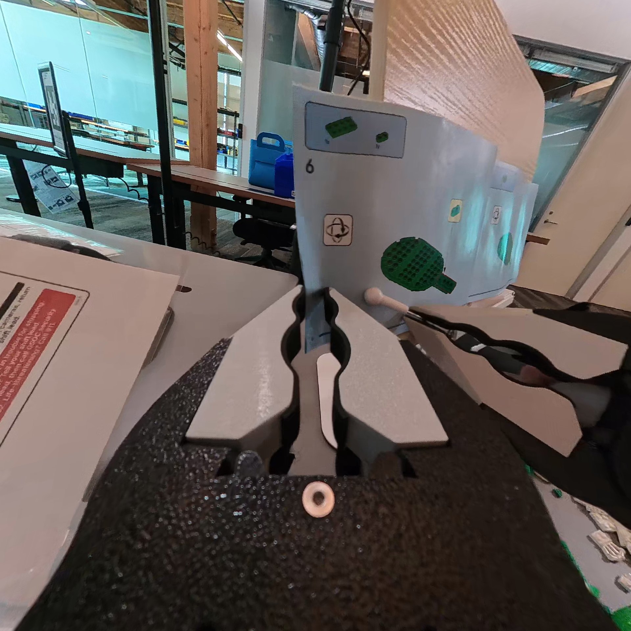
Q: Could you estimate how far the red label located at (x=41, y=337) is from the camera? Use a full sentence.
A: Seen from the camera, the red label located at (x=41, y=337) lies at a depth of 16.2 centimetres.
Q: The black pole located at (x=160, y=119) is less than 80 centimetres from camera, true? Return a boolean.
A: False
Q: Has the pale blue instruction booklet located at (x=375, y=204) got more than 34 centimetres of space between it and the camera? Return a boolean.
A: False
